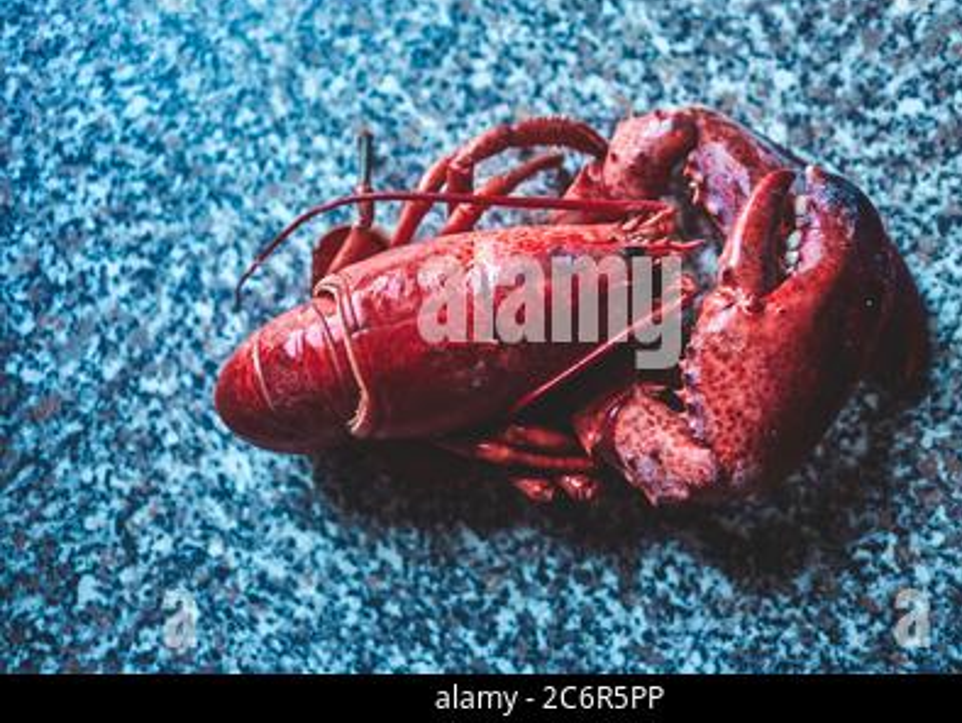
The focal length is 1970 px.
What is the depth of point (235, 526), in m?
0.715
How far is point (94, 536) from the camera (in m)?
0.721
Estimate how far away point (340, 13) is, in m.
0.718
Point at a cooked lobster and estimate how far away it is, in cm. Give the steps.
Location: (621, 416)
Edge pixels: (230, 357), (914, 289)
Span in the image = √((914 - 230)² + (357 - 289)²) = 687 px
Real span ≈ 23.0 cm
Distance = focal length · real span / span in the image = 1970 · 23.0 / 687 = 66.0 cm
